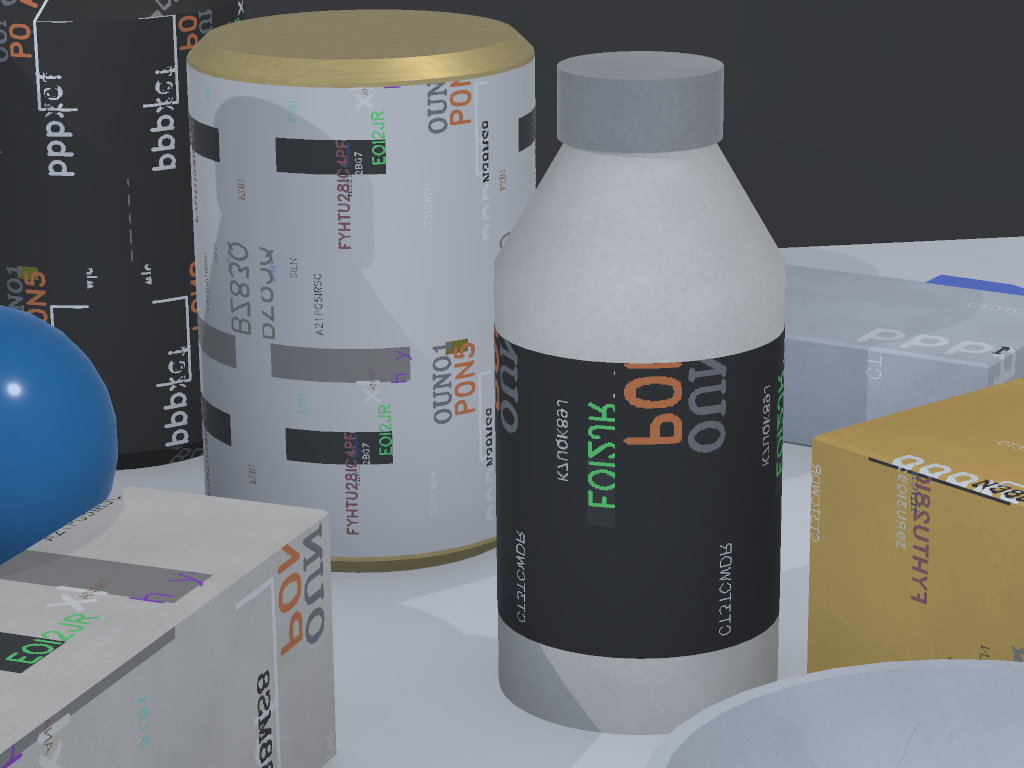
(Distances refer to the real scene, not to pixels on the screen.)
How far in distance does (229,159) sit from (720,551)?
14.1 centimetres

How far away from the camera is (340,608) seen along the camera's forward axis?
1.845ft

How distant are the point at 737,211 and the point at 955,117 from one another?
66.4cm

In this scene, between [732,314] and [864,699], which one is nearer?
[864,699]

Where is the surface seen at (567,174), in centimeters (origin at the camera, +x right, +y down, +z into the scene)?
(1.0, -3.7, 48.8)

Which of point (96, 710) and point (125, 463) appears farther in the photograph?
point (125, 463)

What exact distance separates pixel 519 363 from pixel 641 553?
40 mm

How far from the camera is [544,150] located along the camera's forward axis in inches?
43.63

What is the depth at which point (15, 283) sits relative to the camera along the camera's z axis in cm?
63.4

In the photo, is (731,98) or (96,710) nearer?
(96,710)

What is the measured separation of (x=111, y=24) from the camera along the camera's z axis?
2.018ft

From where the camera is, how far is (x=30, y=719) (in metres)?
0.391

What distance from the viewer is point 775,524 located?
50.6cm

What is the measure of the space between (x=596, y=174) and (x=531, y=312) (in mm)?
27

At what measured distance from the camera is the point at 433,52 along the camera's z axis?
1.831 feet

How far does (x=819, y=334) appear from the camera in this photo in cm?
65.7

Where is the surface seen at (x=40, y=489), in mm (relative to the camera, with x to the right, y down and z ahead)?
(-95, 21, 549)
